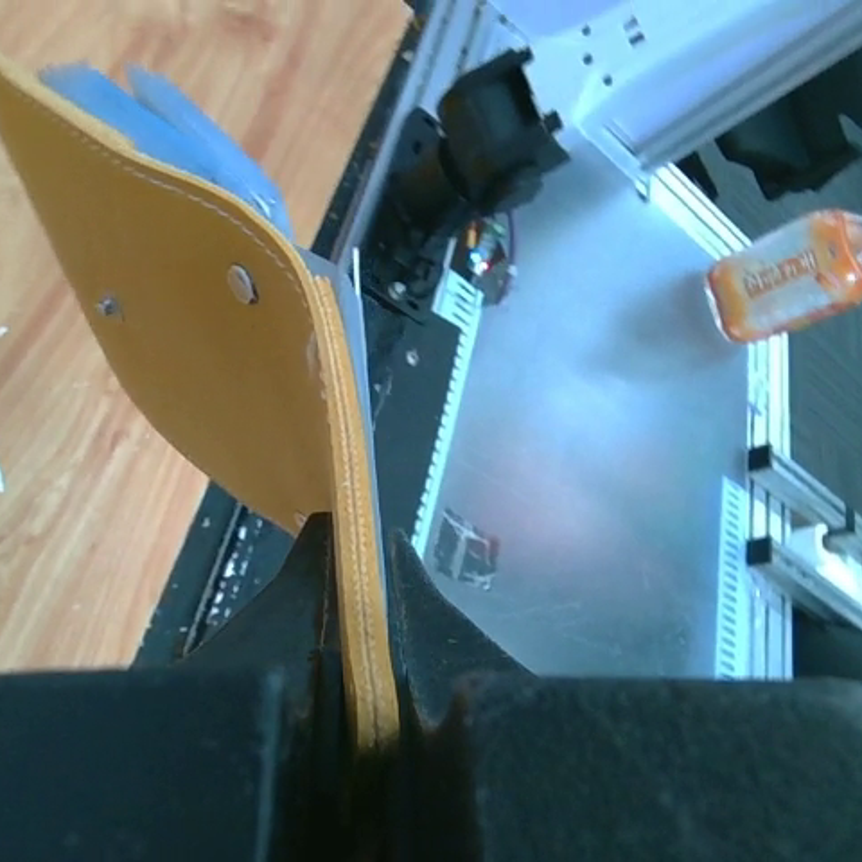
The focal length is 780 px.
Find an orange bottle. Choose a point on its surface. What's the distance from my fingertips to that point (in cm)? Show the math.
Where the fingertips would meet: pixel (367, 536), depth ≈ 14.9 cm
Orange bottle: pixel (803, 273), depth ≈ 77.6 cm
Ahead = object depth - fingertip depth = 77.6 - 14.9 = 62.7 cm
Right of the fingertips ≈ 43.7 cm
Down from the fingertips ≈ -18.5 cm
Straight-line distance = √(ahead² + right² + down²) = √(62.7² + 43.7² + (-18.5)²) = 78.6 cm
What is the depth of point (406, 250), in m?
0.59
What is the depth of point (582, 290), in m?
0.73
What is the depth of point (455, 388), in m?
0.59
